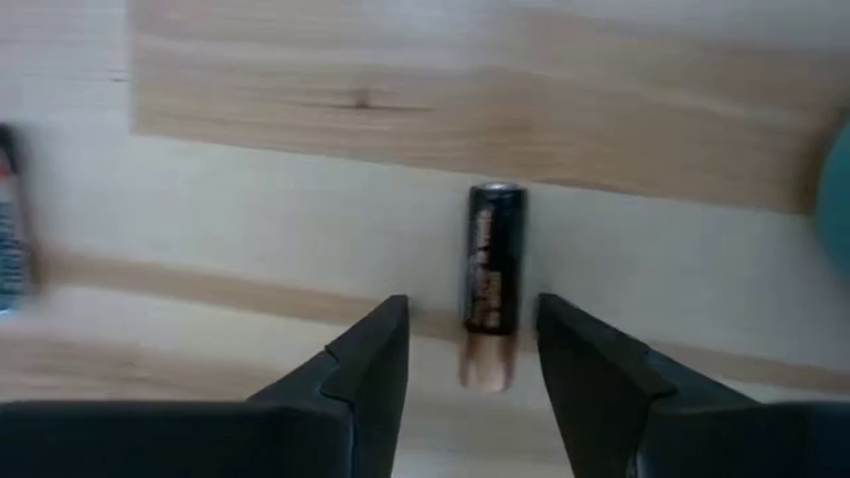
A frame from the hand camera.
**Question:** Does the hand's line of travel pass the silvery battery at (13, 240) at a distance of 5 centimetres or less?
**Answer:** No

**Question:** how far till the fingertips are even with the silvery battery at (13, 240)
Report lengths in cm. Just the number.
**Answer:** 0.9

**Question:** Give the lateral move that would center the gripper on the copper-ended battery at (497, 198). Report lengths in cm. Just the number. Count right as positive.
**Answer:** +0.5

